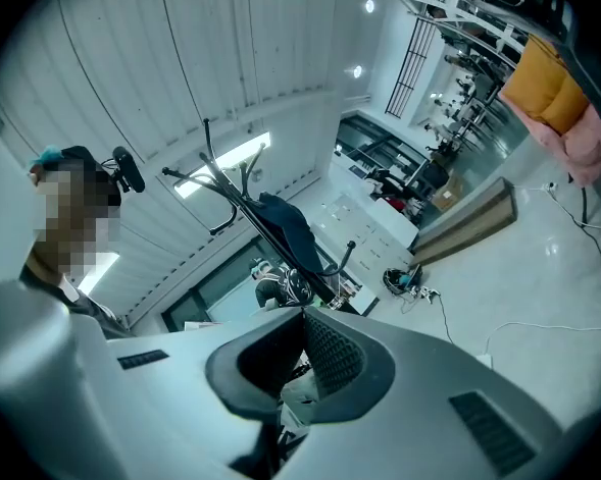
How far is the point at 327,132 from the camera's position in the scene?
241.7 cm

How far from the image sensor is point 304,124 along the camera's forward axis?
2.081 metres

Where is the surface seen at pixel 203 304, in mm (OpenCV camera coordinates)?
(-1907, 1284, 2670)

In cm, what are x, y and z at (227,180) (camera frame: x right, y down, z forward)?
(-23.7, -18.8, 45.0)

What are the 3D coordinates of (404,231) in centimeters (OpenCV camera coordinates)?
(187.4, -13.1, 246.1)

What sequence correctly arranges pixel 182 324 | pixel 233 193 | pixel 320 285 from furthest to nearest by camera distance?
pixel 182 324 → pixel 233 193 → pixel 320 285

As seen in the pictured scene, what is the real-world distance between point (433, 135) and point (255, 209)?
6.975m

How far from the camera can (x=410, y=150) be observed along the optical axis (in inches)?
169.82

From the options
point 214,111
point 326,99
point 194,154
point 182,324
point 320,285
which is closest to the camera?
point 320,285

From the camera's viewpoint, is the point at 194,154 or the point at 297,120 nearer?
the point at 194,154

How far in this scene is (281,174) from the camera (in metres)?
2.692

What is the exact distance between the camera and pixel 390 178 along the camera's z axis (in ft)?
9.766

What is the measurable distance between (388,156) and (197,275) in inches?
240.12

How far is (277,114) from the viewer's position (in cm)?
163.8

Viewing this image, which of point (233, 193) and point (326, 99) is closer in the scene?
point (233, 193)

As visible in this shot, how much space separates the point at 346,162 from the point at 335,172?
1.770ft

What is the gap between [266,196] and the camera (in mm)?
400

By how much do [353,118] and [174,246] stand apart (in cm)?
708.0

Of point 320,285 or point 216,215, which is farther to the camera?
point 216,215

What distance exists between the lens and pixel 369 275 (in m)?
2.204

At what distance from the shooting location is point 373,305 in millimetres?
2405

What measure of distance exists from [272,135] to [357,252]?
7.042ft

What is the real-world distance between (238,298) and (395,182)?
4.049m
